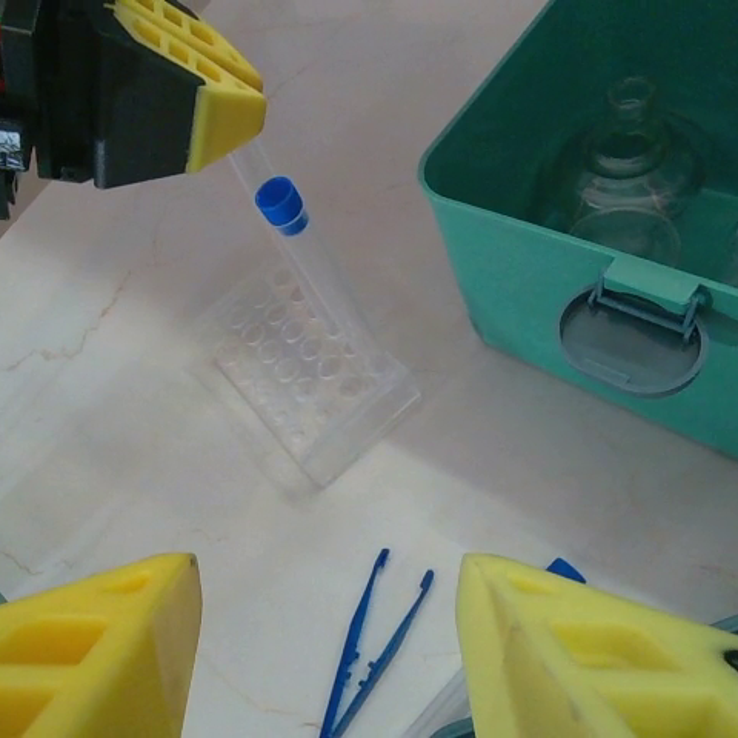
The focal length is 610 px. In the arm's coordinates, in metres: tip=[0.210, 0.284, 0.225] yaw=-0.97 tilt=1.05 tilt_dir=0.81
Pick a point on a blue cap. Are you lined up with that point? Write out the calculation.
Blue cap: at (294, 229)
Spot straight below the gripper: (493, 682)
Offset right in the picture ≈ -0.036 m
Offset up in the picture ≈ 0.142 m
Picture right, in the arm's axes = (cos(yaw), sin(yaw)) = (cos(-0.97), sin(-0.97)) = (0.565, -0.825)
Picture up, in the arm's axes = (-sin(yaw), cos(yaw)) = (0.825, 0.565)
Move = offset right × picture right + offset up × picture up = -0.036 × (0.565, -0.825) + 0.142 × (0.825, 0.565) = (0.097, 0.110) m
Target = tip + move = (0.210, 0.284) + (0.097, 0.110) = (0.307, 0.394) m
Distance to move = √(0.097² + 0.110²) = 0.147 m
Lined up (within 0.02 m)? 0.147 ≥ 0.02, so no
